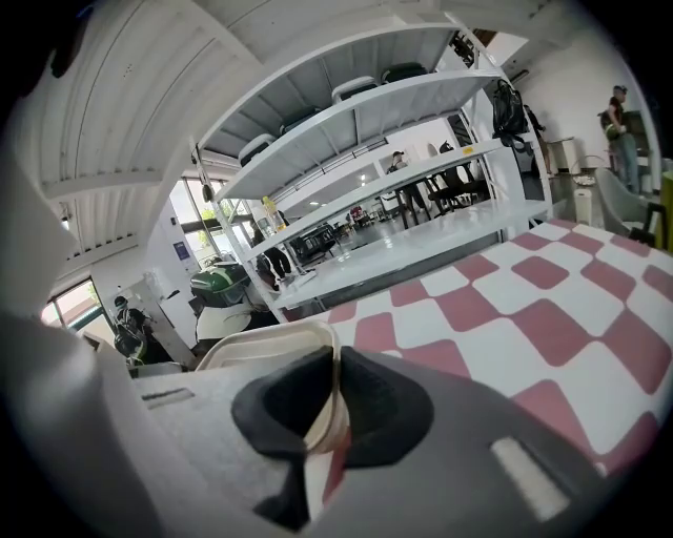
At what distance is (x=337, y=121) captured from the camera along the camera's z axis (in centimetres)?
69.6

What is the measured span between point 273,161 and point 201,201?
5.435 metres

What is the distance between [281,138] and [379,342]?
96.4 cm

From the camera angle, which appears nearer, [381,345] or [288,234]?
[381,345]

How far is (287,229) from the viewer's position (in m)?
0.827

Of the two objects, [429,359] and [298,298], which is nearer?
[429,359]

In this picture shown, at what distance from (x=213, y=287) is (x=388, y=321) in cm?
105.2

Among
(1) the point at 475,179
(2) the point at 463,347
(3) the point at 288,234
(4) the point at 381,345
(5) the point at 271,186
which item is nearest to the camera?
(2) the point at 463,347

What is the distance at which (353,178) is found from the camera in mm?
6670

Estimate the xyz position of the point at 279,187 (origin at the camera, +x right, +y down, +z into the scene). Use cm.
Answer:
(-53.7, -72.8, 130.9)

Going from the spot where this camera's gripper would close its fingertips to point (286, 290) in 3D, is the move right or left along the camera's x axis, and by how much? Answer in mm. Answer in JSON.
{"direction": "left", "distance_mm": 385}

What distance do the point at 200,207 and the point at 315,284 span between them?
5.575 m

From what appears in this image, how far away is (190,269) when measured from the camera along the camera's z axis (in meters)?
3.133

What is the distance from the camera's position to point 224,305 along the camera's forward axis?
0.918 m

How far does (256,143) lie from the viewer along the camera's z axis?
0.837m

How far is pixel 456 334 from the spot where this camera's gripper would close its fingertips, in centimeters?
16.3

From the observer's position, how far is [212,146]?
31.79 inches

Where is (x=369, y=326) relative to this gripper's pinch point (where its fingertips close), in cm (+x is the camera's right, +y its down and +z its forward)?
(5.9, 4.4, 14.0)

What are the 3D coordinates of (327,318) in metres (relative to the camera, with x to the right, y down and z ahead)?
(-0.022, 0.109, 0.320)

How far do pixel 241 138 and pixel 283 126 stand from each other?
0.448 meters

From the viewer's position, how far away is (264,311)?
112.8 centimetres

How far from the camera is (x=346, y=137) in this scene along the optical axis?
94.0 cm

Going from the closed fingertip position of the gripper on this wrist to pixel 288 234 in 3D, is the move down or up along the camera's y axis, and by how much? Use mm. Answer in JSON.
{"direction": "up", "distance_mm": 230}

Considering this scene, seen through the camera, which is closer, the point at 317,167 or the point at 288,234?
the point at 288,234

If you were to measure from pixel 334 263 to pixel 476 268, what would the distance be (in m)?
1.110

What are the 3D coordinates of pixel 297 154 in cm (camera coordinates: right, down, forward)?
(-26.9, -73.9, 89.7)

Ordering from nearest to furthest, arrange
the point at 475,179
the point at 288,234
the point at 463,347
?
the point at 463,347, the point at 288,234, the point at 475,179
